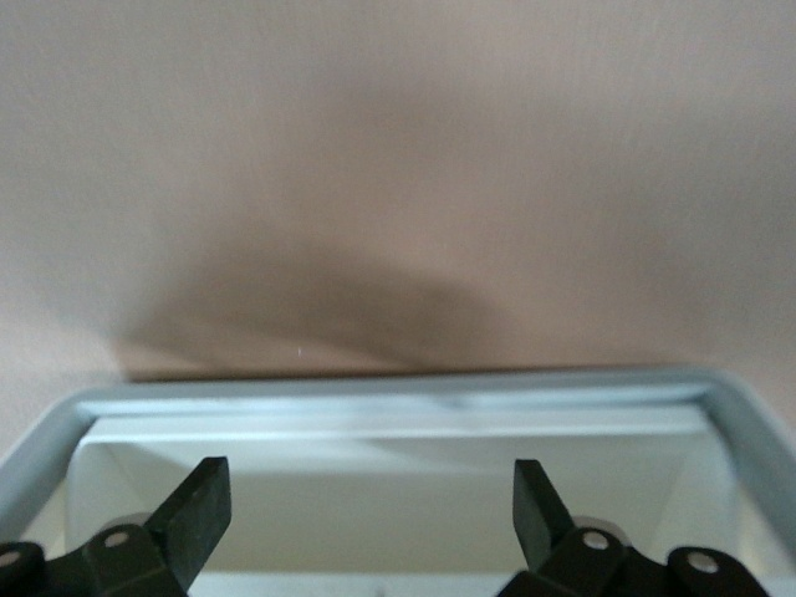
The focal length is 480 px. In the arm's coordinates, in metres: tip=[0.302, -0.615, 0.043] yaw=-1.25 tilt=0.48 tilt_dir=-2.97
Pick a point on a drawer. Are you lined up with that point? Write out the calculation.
Drawer: at (373, 396)
Spot straight below the gripper: (380, 425)
Gap right in the image ≈ -0.004 m
Gap up in the image ≈ 0.004 m
Image right, in the arm's axes = (cos(yaw), sin(yaw)) = (cos(-1.25), sin(-1.25)) = (0.315, -0.949)
Image up, in the arm's axes = (-sin(yaw), cos(yaw)) = (0.949, 0.315)
Move = gap right * image right + gap up * image up = -0.004 * (0.315, -0.949) + 0.004 * (0.949, 0.315) = (0.003, 0.005) m
New position = tip + move = (0.302, -0.615) + (0.003, 0.005) = (0.305, -0.610) m
Length of the move = sqrt(0.003^2 + 0.005^2) = 0.006 m
Lined up (within 0.02 m)? 0.006 < 0.02, so yes
